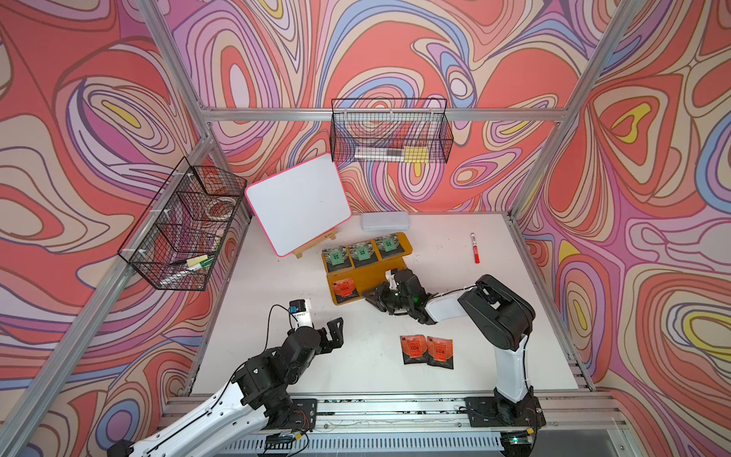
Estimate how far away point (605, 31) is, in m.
0.748
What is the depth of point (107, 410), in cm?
59.3
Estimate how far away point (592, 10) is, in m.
0.723
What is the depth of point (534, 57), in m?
0.806
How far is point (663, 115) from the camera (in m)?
0.630
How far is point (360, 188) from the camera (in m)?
1.166
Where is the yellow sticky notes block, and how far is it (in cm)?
(412, 154), 83.5 cm
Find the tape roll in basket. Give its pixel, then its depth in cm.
(216, 209), 89.0 cm
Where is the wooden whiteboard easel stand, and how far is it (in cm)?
(298, 253), 104.8 cm
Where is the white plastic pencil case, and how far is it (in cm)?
(371, 221), 119.5 cm
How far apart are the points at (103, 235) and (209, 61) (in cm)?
56.1
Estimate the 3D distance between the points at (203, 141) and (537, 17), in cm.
104.8
